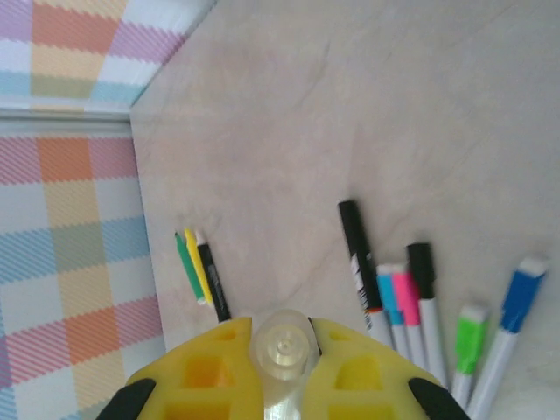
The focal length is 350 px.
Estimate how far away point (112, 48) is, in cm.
46.9
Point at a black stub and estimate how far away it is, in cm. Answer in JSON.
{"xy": [421, 260], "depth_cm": 21.2}
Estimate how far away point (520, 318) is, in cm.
17.4
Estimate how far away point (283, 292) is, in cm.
34.8
